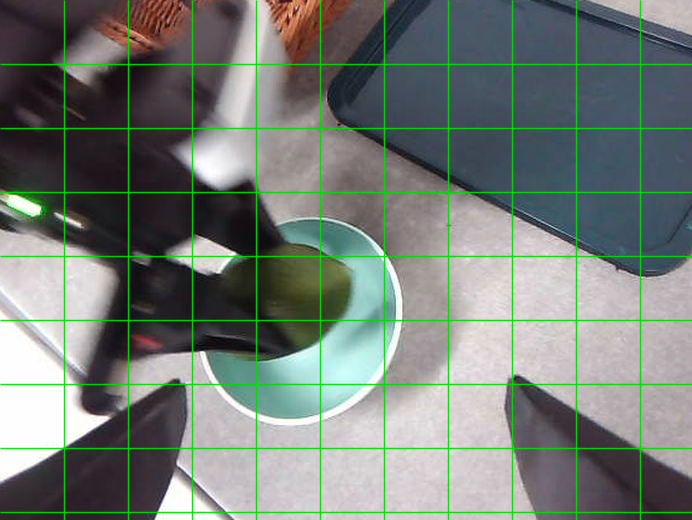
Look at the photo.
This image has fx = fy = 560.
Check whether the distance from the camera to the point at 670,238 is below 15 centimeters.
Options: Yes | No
No
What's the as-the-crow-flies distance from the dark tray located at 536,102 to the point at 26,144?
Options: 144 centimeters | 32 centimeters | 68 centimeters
32 centimeters
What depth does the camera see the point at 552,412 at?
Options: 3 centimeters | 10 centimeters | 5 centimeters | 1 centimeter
10 centimeters
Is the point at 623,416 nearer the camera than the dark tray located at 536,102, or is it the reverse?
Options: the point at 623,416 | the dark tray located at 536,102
the point at 623,416
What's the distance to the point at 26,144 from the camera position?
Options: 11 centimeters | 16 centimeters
16 centimeters
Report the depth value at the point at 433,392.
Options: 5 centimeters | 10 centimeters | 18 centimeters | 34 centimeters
34 centimeters
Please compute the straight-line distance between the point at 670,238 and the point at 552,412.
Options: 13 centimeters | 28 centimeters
28 centimeters
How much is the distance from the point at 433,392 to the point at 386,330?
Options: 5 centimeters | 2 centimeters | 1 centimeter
5 centimeters
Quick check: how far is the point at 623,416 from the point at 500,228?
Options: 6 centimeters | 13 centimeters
13 centimeters
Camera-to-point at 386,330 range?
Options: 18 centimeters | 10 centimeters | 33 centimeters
33 centimeters
